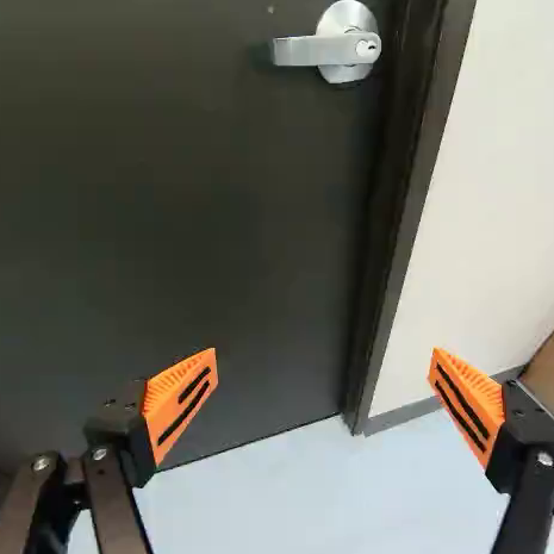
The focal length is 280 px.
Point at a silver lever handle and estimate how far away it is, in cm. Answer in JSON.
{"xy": [358, 47], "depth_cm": 29.4}
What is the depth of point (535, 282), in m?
0.669
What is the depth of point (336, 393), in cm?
83.9
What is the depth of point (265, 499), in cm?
76.8
